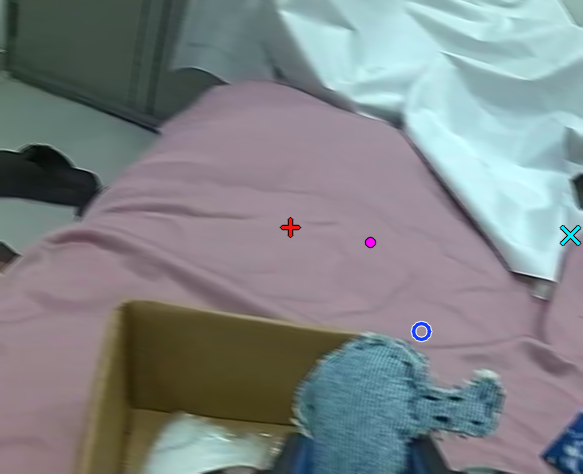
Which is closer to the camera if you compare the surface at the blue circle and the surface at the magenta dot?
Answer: the surface at the blue circle
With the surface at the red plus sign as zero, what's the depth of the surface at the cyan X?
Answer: 7.8 centimetres
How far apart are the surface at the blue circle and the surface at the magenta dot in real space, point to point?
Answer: 9.9 centimetres
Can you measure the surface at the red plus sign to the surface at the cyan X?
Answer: 30.6 centimetres
